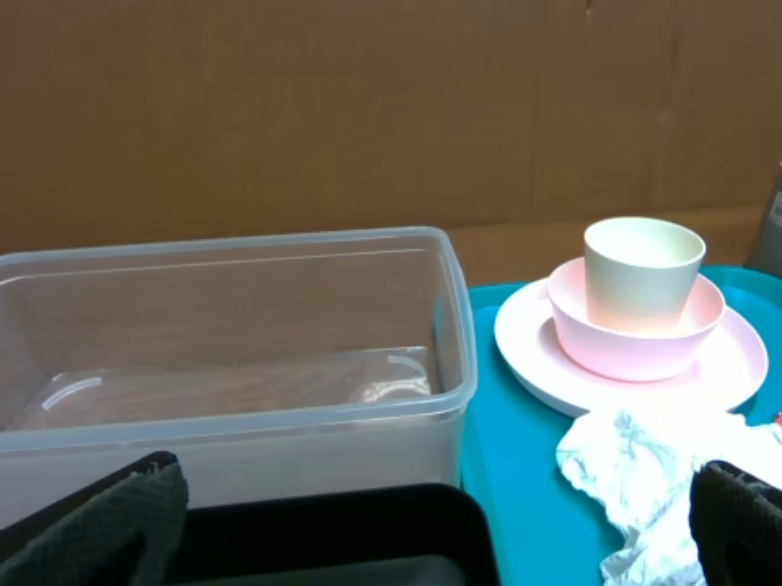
Going by the picture, should the pale pink plate at (520, 350) be shifted left or right to make it more off-centre?
right
If this picture were projected onto a screen, which side would the cup at (645, 269) be on for the audience in front: left or right?
right
